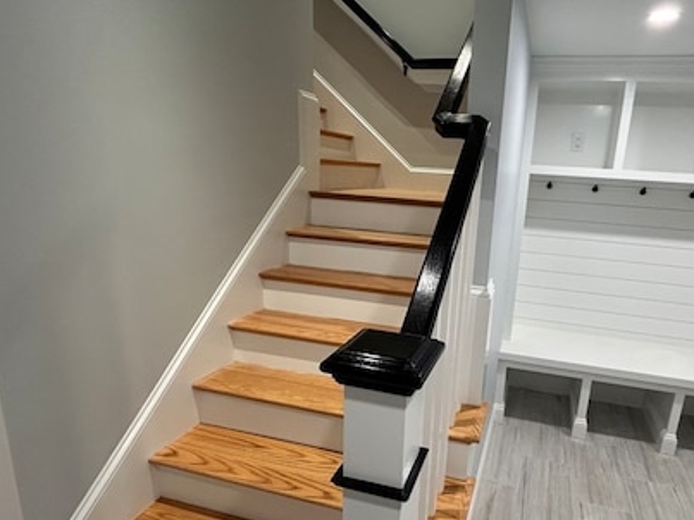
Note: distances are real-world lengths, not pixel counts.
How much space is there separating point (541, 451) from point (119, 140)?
2.50m

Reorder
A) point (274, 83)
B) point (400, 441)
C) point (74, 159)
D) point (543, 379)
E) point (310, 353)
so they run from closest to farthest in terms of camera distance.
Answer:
1. point (400, 441)
2. point (74, 159)
3. point (310, 353)
4. point (274, 83)
5. point (543, 379)

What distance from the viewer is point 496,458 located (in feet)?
7.44

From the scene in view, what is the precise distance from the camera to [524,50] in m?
1.99

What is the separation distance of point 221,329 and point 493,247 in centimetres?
114

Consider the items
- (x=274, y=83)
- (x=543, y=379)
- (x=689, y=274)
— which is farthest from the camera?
(x=543, y=379)

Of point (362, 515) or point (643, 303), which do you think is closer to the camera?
point (362, 515)

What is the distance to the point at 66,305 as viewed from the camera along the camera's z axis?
1.24m

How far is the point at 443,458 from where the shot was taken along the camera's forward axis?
4.16ft

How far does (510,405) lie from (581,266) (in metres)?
1.12

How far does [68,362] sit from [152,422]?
36 cm

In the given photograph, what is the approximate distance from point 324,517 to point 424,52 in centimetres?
287

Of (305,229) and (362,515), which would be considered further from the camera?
(305,229)

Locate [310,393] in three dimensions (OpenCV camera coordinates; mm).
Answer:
(-114, 496, 1573)

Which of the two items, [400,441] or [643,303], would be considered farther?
[643,303]

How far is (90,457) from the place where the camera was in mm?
1306

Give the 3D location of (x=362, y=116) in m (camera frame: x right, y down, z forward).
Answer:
(0.15, -1.02, 3.15)

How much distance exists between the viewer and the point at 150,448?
1471 millimetres

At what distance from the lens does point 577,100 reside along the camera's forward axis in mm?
2562

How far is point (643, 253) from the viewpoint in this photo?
2.52 m

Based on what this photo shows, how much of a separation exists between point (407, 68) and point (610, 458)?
277cm

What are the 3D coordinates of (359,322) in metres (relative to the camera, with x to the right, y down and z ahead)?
(0.07, 0.28, 1.83)

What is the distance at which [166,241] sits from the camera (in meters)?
1.54
